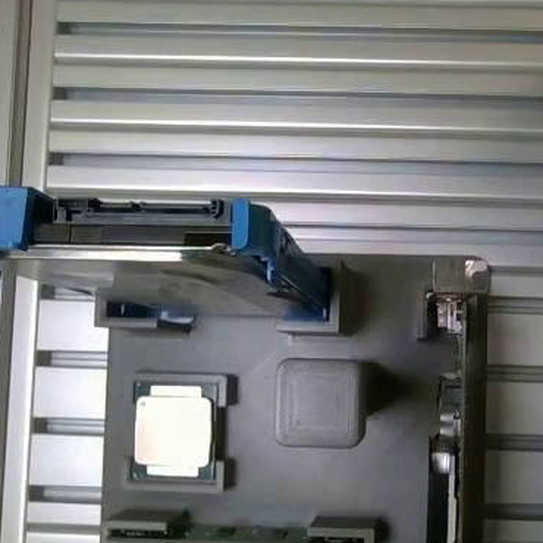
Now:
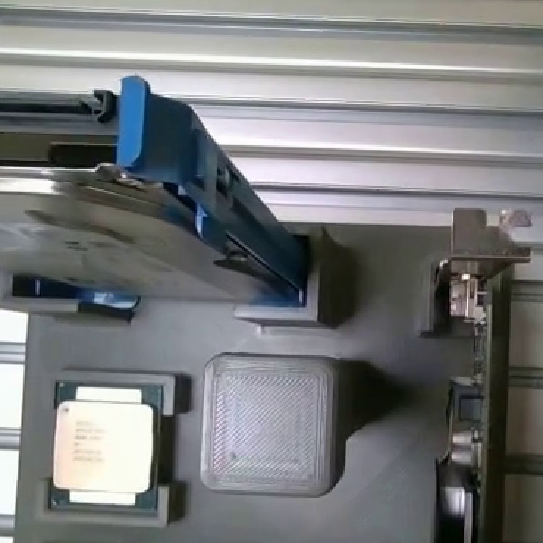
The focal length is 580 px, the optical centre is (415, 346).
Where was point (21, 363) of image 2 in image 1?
[102, 367]
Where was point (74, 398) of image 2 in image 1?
[149, 394]
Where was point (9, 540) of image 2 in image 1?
[97, 507]
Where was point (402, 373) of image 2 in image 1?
[403, 371]
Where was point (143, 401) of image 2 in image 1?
[202, 395]
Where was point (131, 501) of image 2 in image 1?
[194, 473]
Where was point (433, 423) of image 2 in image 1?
[429, 409]
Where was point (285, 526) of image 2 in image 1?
[313, 492]
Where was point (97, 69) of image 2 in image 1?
[152, 133]
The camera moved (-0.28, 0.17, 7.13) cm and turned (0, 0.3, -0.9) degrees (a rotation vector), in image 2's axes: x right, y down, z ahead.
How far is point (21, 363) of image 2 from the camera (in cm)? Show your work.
Same point in image 1: (102, 367)
Lens distortion: too large to triangulate
Depth by eye ≈ 26.7 cm
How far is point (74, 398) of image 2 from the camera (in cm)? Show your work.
Same point in image 1: (149, 394)
Lens distortion: small
With the camera's turn undone = (149, 394) rotated by (0, -0.3, 0.9) degrees = (145, 390)
Parallax in x = 145 − 74 = 71 px
Pixels from centre = 145 − 415 = -270 px
Depth = (focal length × move right − pixels from centre × move ahead) ÷ parallax = (580 × (-0.28) − (-270) × 7.13) ÷ 71 = (-162.4 − (-1925.1)) ÷ 71 = 1762.7 ÷ 71 = 24.8 cm
